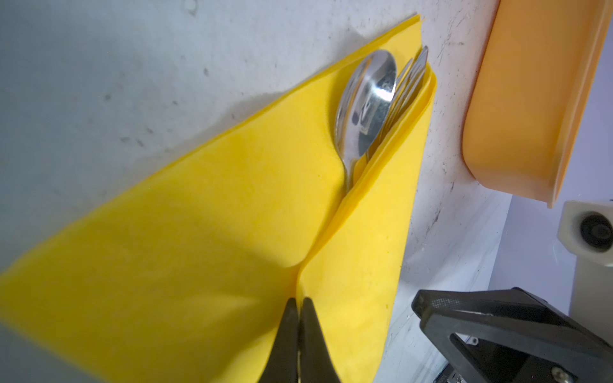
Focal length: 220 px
Operator: Say whether the spoon at pixel (365, 104) is less than 4 cm from the pincer tips.
A. No
B. Yes
Robot: A
